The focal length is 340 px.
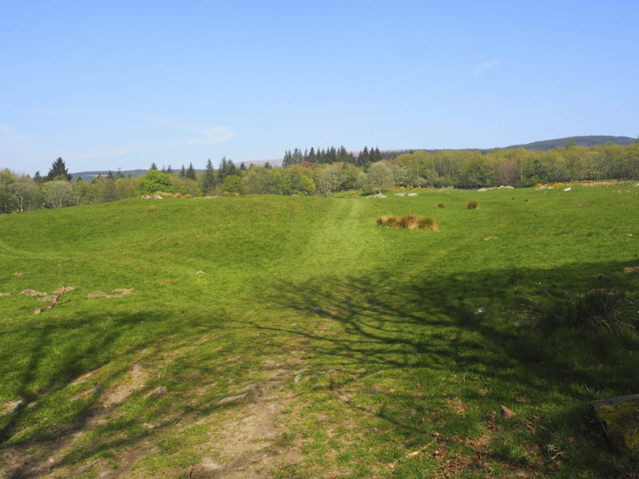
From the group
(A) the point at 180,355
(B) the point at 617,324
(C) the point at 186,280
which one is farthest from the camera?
(C) the point at 186,280

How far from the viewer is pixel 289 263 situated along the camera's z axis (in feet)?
82.1

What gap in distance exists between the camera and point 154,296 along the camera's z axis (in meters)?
17.4

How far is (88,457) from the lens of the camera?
19.5ft

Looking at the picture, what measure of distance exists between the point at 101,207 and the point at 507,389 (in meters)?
55.0

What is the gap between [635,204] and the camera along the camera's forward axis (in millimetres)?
29531

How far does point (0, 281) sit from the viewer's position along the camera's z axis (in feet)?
61.2

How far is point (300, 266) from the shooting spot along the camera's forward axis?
79.8 feet

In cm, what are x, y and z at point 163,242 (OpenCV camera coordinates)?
(-1328, 24, 2870)

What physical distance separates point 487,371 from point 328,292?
10.9 meters

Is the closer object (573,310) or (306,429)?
(306,429)

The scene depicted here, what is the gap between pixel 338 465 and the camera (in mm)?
5207

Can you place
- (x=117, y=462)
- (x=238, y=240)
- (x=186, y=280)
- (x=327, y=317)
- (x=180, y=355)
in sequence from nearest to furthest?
1. (x=117, y=462)
2. (x=180, y=355)
3. (x=327, y=317)
4. (x=186, y=280)
5. (x=238, y=240)

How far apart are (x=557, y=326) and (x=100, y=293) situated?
1921cm

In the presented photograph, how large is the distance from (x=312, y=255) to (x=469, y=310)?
55.1ft

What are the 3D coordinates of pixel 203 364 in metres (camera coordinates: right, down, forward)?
(-3.35, 3.60, 9.73)

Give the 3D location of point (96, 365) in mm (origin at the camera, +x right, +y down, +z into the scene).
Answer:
(-6566, 3700, 9930)

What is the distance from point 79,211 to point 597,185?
296 ft

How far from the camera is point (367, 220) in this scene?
39281mm

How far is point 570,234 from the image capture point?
20.9 metres

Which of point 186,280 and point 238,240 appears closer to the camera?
point 186,280

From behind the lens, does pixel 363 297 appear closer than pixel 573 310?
No

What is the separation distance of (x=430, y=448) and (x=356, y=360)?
378 cm
